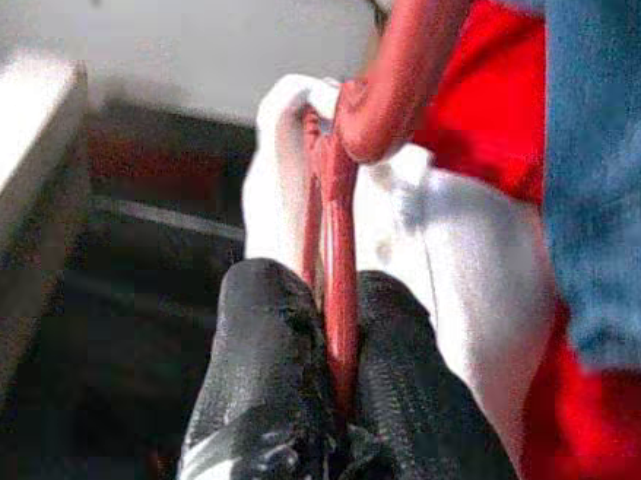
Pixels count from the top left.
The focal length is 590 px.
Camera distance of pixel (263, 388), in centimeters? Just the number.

6.2

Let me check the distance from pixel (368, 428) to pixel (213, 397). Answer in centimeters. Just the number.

1.7

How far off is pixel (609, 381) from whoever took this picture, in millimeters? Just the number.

162

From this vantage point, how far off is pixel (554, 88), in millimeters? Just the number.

162

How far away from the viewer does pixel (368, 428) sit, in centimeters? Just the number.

6.5

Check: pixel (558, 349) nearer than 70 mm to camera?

no

